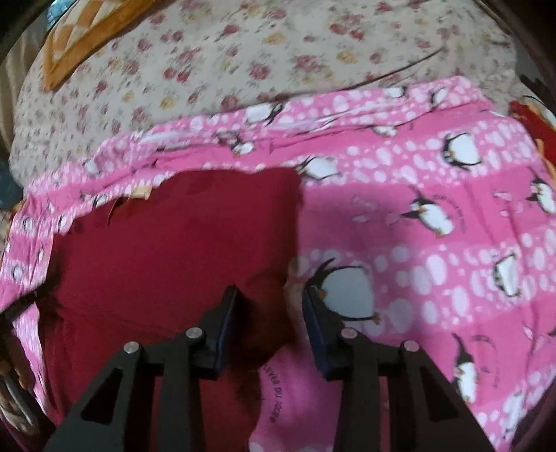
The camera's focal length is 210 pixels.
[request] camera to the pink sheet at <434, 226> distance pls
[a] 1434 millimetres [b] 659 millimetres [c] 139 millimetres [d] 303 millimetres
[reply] c
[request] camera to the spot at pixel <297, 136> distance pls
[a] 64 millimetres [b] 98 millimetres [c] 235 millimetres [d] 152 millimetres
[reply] c
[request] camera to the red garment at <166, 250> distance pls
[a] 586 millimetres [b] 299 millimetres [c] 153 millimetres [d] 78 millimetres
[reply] c
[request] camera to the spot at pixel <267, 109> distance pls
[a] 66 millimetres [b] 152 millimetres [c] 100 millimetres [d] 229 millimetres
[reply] d
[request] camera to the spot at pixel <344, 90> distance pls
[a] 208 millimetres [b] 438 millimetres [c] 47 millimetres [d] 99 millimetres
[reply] a
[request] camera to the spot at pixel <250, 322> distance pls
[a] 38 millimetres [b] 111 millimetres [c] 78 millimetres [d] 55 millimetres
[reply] b
